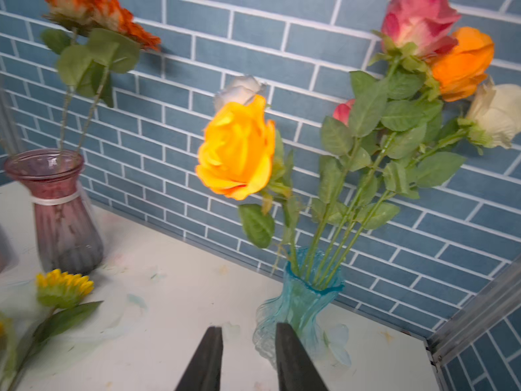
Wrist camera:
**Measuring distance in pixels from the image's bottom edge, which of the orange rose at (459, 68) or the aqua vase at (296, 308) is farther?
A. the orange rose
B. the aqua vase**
A

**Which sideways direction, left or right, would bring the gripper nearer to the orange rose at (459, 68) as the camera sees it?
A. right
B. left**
A

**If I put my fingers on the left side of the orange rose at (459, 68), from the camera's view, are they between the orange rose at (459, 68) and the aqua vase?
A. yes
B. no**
A

